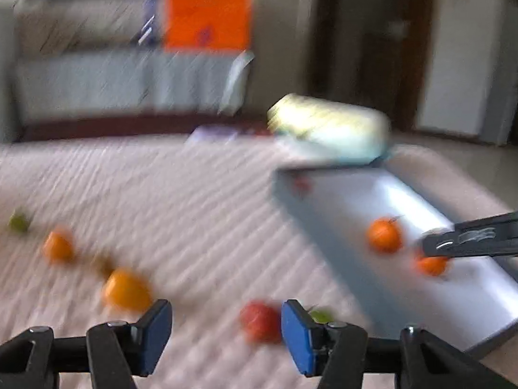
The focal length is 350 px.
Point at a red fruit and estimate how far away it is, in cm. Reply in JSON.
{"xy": [259, 321], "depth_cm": 23.6}
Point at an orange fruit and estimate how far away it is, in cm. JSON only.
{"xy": [127, 291], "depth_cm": 25.5}
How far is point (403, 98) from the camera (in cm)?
249.4
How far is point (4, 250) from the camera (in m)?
0.308
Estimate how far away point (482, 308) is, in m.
0.275
